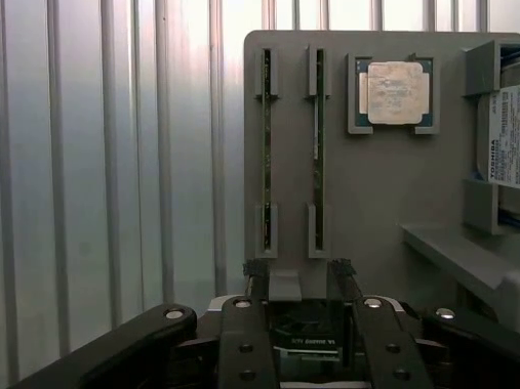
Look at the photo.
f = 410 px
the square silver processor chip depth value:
0.279 meters
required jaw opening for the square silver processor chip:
0.043 meters
